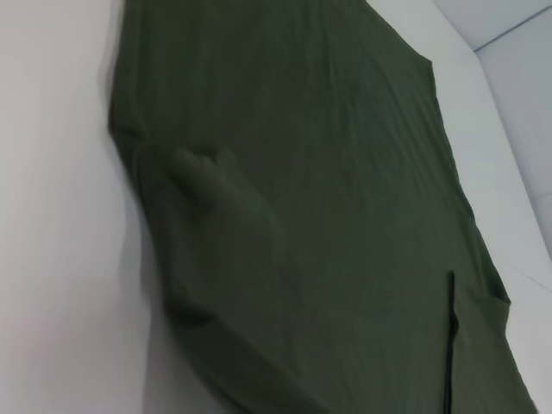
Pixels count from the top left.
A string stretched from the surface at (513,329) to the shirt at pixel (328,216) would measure 14.3 in.
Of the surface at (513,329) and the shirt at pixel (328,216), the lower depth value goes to the shirt at pixel (328,216).
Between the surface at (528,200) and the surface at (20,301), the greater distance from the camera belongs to the surface at (528,200).
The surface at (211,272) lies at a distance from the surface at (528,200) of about 35.0 in.
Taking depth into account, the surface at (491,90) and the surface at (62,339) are 44.2 in apart.
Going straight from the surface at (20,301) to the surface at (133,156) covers 4.0 in.
